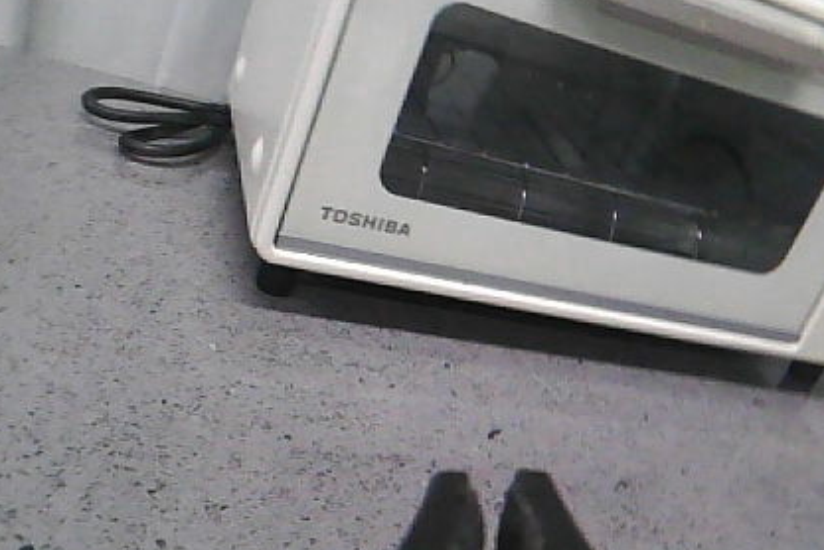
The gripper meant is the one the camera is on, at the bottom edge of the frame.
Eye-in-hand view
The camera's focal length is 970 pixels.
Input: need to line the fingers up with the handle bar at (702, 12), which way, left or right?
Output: Right
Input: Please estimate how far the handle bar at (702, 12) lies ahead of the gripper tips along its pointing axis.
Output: 0.299 m
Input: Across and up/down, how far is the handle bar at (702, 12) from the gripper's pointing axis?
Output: 0.087 m to the right, 0.030 m up
